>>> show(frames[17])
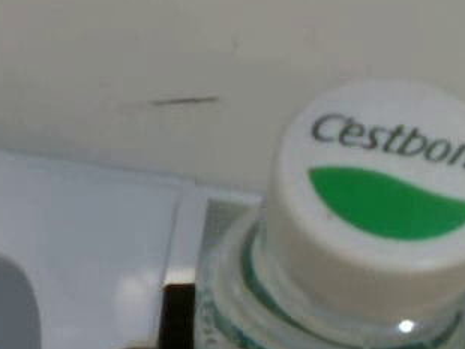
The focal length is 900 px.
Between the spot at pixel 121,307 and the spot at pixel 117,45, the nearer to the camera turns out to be the spot at pixel 121,307.
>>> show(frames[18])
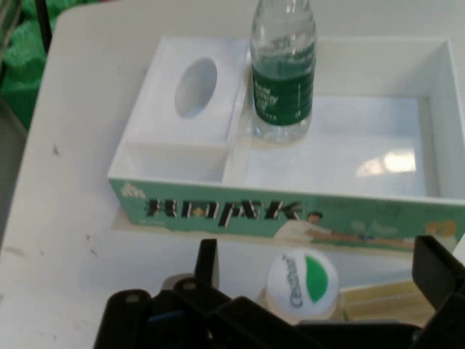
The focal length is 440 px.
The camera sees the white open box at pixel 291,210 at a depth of 14.9in.
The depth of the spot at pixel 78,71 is 24.0in.
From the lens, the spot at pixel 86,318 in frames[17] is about 9.1in away.
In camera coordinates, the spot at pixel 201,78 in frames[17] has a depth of 14.6in.
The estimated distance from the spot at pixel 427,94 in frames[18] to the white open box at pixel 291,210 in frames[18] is 9.3in.
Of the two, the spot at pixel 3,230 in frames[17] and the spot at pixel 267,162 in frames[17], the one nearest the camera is the spot at pixel 3,230 in frames[17].
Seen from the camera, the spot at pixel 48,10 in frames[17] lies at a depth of 15.1in.
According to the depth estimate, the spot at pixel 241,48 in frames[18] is 18.4in from the camera.
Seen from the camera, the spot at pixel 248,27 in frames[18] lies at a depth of 24.4in.
